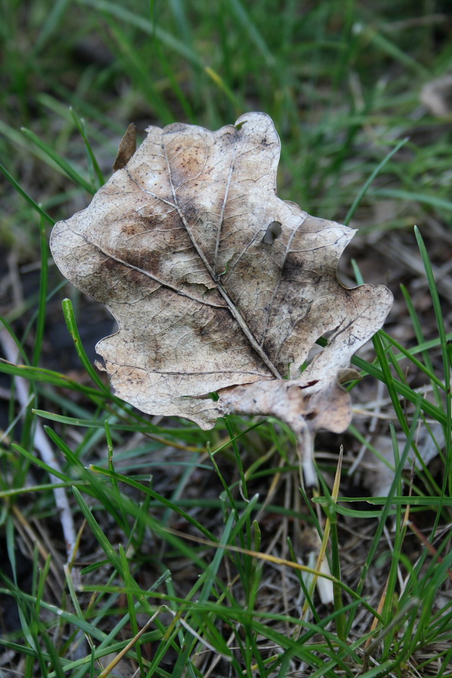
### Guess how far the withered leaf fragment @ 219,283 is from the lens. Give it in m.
Maybe 0.145 metres.

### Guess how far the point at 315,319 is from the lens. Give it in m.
Maybe 0.139 metres.

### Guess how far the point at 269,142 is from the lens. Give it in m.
Maybe 0.145 metres.

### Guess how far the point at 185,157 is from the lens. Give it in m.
Maybe 0.150 metres.

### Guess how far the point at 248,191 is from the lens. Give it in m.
Maybe 0.144 metres.

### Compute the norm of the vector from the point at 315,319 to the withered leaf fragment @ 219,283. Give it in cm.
It's about 2.1 centimetres.

